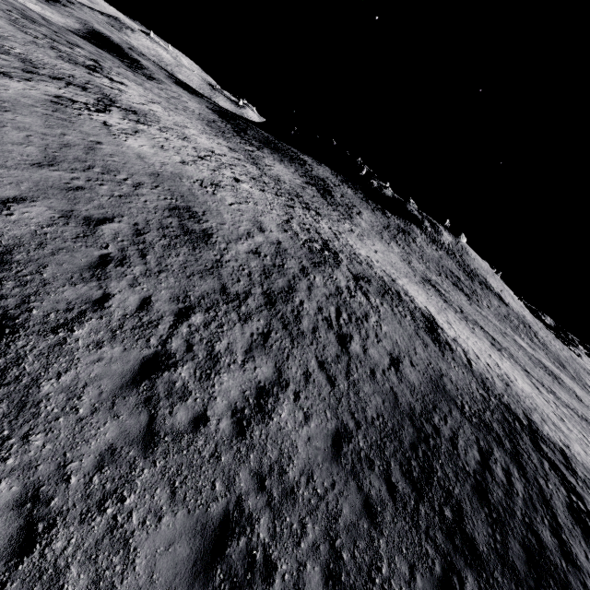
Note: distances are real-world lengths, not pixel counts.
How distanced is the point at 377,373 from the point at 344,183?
7065 cm

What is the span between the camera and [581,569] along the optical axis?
9562 mm

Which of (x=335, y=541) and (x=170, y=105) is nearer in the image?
(x=335, y=541)

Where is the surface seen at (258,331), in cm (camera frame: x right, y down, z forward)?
(-134, 134, 1087)

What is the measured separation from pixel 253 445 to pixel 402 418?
6.35 m

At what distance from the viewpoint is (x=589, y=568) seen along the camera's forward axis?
976cm

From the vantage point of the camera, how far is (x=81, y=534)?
16.2 feet

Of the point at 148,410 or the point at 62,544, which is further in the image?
the point at 148,410

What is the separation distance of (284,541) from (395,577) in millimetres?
2874

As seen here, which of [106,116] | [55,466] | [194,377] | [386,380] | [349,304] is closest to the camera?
[55,466]

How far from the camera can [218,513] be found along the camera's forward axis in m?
6.10

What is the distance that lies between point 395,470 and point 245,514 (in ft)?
16.6

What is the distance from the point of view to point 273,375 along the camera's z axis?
31.5 feet

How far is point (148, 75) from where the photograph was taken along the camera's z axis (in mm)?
57469

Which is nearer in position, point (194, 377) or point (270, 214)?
point (194, 377)

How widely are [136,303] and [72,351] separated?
2.28 meters

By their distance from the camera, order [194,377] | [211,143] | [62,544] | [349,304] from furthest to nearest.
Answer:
[211,143]
[349,304]
[194,377]
[62,544]

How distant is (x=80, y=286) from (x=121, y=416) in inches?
161

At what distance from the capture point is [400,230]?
6631 cm

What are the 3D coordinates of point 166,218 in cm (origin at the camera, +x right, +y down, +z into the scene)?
(-572, -342, 1312)

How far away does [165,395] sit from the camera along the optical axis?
24.1ft

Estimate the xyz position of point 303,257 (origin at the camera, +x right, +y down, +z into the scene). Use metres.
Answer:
(0.54, -2.32, 18.30)

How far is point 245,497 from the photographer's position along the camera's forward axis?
6559mm
